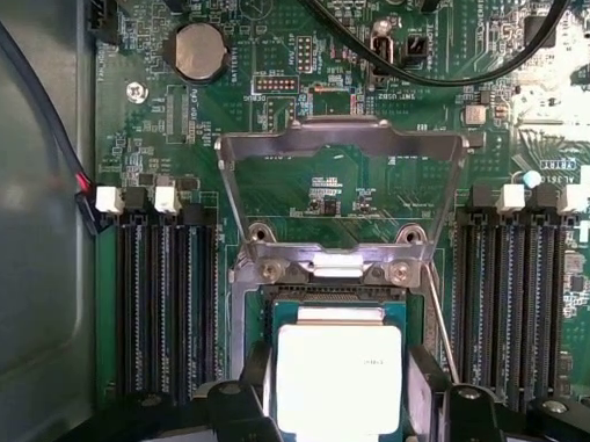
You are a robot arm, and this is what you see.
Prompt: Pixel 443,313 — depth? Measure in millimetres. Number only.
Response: 163

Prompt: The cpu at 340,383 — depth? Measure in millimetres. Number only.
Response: 142

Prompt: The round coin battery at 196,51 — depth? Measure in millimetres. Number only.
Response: 165

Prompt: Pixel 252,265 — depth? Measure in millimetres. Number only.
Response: 164

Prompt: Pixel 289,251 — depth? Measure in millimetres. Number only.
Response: 160

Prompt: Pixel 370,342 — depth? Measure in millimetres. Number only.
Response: 142

